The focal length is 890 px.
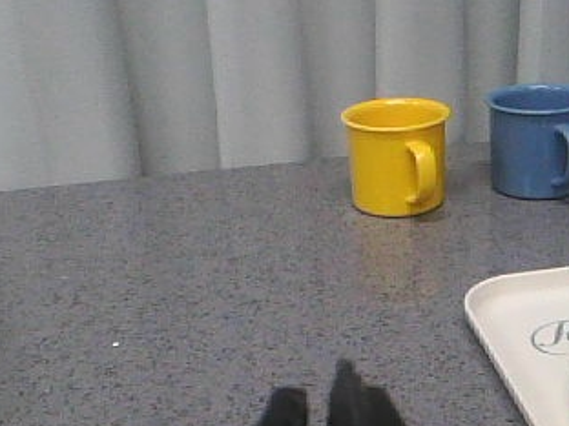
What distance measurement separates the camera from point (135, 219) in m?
0.669

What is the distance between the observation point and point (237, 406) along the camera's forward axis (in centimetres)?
42.4

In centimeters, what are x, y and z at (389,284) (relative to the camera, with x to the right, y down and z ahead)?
(6.3, 4.3, 53.1)

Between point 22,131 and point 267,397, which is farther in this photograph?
point 22,131

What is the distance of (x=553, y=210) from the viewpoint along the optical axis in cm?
61.7

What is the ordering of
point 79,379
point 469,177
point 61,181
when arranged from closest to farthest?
point 79,379, point 469,177, point 61,181

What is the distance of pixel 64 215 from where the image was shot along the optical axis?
2.262ft

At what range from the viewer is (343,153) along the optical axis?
30.66 inches

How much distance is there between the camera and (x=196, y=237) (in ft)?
2.053

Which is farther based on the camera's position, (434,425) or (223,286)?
(223,286)

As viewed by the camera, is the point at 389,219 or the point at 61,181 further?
the point at 61,181

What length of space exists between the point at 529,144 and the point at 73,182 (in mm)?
369

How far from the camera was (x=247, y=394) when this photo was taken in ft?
1.421

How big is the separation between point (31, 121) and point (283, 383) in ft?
1.261

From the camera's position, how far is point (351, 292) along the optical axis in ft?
1.731

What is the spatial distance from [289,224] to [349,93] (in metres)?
0.179

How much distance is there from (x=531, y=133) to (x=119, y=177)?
1.106ft

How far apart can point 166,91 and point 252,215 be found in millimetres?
154

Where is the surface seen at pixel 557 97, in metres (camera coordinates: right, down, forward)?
(0.202, -0.086, 0.659)

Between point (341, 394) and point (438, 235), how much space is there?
0.487 m

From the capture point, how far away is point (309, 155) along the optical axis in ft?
2.531

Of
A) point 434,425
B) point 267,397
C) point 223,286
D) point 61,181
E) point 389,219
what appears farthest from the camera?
point 61,181

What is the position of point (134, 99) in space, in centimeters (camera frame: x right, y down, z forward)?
(-12.2, -9.3, 74.4)
